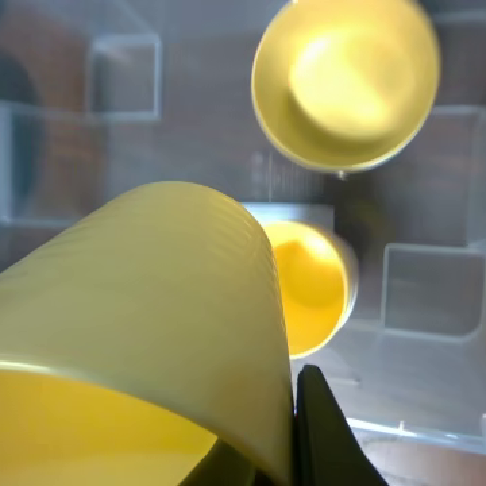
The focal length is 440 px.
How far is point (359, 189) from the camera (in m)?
0.347
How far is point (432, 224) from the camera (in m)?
0.334
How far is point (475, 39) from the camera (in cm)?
31.6
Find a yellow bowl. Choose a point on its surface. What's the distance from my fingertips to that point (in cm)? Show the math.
Where the fingertips would meet: pixel (282, 402), depth ≈ 9.5 cm
Yellow bowl: pixel (346, 72), depth ≈ 27.5 cm
Ahead = object depth − fingertip depth = 27.5 − 9.5 = 18.0 cm
Right of the fingertips ≈ 4.0 cm
Down from the fingertips ≈ -14.1 cm
Straight-line distance = √(ahead² + right² + down²) = √(18.0² + 4.0² + (-14.1)²) = 23.2 cm
